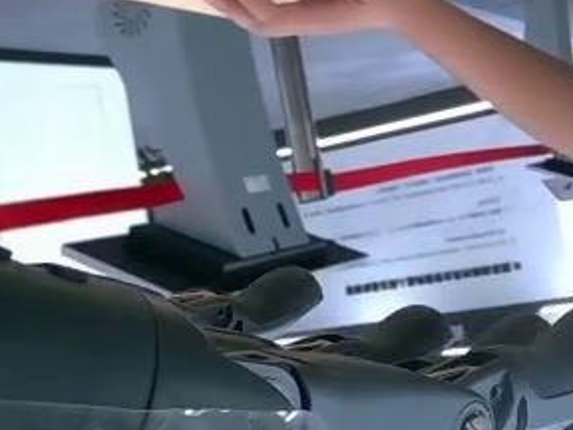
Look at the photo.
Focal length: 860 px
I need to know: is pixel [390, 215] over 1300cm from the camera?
No

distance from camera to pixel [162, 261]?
143.9cm

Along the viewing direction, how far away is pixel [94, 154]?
368.1cm

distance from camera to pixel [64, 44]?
355.6cm

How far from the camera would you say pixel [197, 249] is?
148.0cm

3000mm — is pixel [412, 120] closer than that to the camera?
No

